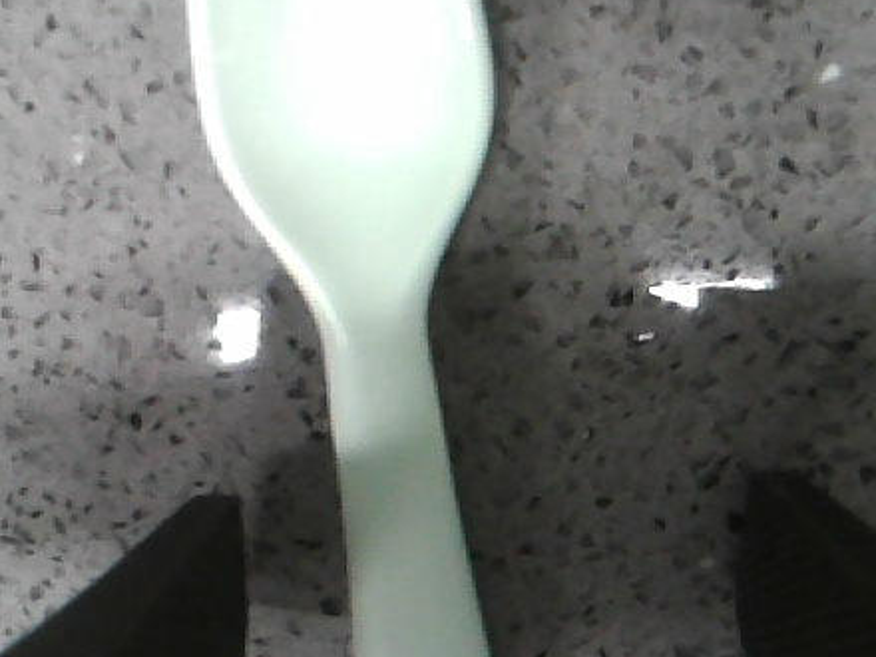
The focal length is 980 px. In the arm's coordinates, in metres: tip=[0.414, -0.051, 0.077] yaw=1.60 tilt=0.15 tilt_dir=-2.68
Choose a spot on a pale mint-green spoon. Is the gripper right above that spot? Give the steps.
Pale mint-green spoon: at (339, 32)
Spot straight below the gripper: (492, 525)
Gap right in the picture ≈ -0.017 m
Gap up in the picture ≈ 0.061 m
Picture right, in the arm's axes = (cos(yaw), sin(yaw)) = (cos(1.60), sin(1.60)) = (-0.029, 1.000)
Picture up, in the arm's axes = (-sin(yaw), cos(yaw)) = (-1.000, -0.029)
Move = gap right · picture right + gap up · picture up = -0.017 · (-0.029, 1.000) + 0.061 · (-1.000, -0.029) = (-0.061, -0.019) m
Goal = tip + move = (0.414, -0.051) + (-0.061, -0.019) = (0.353, -0.070) m
Length of the move = √((-0.061)² + (-0.019)²) = 0.064 m
Lined up (within 0.02 m)? 0.064 ≥ 0.02, so no
